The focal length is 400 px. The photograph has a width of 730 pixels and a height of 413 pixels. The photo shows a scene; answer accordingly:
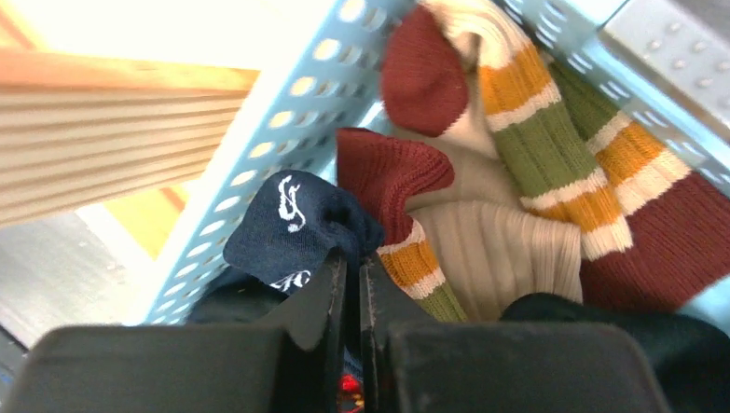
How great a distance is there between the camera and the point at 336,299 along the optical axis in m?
0.093

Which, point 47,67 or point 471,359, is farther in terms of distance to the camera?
point 47,67

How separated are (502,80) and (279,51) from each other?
7.6 centimetres

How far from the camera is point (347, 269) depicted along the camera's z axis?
11.8cm

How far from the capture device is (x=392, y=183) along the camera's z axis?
0.466 ft

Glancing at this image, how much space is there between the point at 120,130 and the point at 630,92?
15.2 centimetres

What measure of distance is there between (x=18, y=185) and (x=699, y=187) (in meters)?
0.216

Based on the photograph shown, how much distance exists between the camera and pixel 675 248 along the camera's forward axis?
156 millimetres

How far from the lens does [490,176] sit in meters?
0.165

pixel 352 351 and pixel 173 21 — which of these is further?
pixel 173 21

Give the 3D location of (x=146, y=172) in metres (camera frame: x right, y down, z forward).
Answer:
(-0.075, -0.012, 0.138)

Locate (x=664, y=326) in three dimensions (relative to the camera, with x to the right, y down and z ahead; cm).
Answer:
(11.3, 4.5, 15.2)

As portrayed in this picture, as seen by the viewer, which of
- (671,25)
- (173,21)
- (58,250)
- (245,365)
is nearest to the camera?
(245,365)

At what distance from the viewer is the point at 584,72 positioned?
142 millimetres

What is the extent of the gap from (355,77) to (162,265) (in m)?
0.112

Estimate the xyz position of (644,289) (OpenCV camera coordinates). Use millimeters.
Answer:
(112, 33, 162)

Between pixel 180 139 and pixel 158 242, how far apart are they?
0.387 feet

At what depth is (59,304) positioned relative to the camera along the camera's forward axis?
14.46 inches

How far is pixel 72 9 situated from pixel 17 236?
230 mm

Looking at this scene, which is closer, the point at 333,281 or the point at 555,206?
the point at 333,281

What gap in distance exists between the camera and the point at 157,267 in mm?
171

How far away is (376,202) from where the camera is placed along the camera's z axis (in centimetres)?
14.3

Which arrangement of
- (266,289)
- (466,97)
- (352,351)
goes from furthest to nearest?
(266,289)
(466,97)
(352,351)
